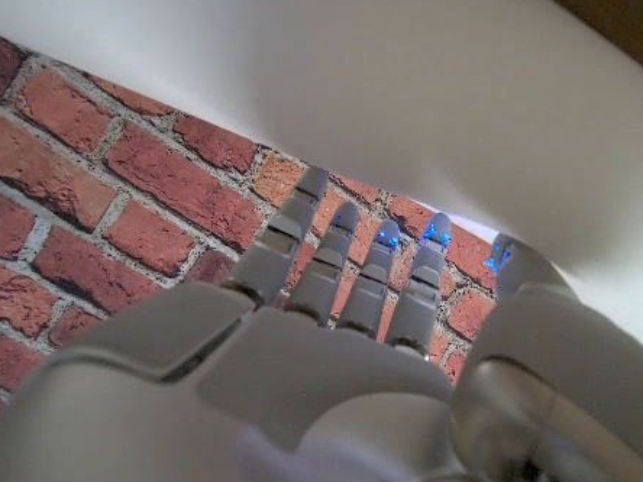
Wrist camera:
Q1. What's the camera depth reading for the spot at pixel column 132, row 122? Give it in centimetres. No need to be exact. Format: JSON
A1. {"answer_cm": 41}

Q2. From the camera, how far is the spot at pixel column 284, row 180? Give it in centimetres. No need to be exact. Format: JSON
A2. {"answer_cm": 40}

Q3. How far from the camera would you say the spot at pixel column 484, row 245 is? Give it in centimetres. No need to be exact. Format: JSON
A3. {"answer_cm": 39}

Q4. Estimate how far from the lens the spot at pixel column 170, row 172 is. Give it in centimetres. No need to be exact. Format: JSON
A4. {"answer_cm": 41}

